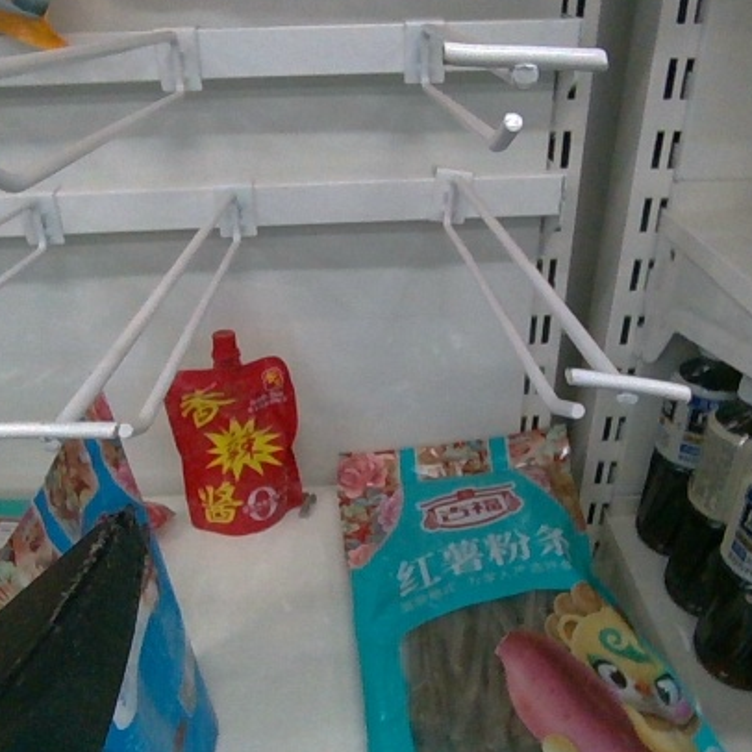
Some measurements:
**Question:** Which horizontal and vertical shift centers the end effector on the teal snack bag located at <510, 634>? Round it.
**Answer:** The lateral and vertical move bringing the gripper in line with the teal snack bag located at <510, 634> is 0.07 metres to the right and 0.30 metres down.

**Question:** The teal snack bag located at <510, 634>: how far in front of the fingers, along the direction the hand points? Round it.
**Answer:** The teal snack bag located at <510, 634> lies ahead of the gripper tips, along the gripper axis, by 0.23 metres.

